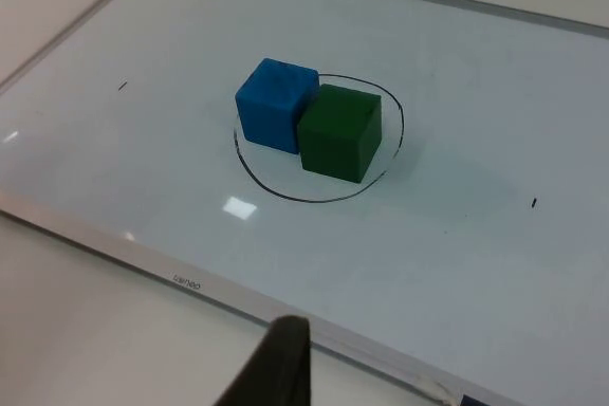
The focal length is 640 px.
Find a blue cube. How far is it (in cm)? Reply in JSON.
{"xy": [278, 90], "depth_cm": 49.7}
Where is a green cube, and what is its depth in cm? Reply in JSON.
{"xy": [339, 132], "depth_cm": 46.4}
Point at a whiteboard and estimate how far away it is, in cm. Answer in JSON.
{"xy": [487, 272], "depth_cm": 44.0}
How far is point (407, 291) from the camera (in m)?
0.43
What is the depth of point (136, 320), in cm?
43.6
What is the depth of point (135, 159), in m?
0.54
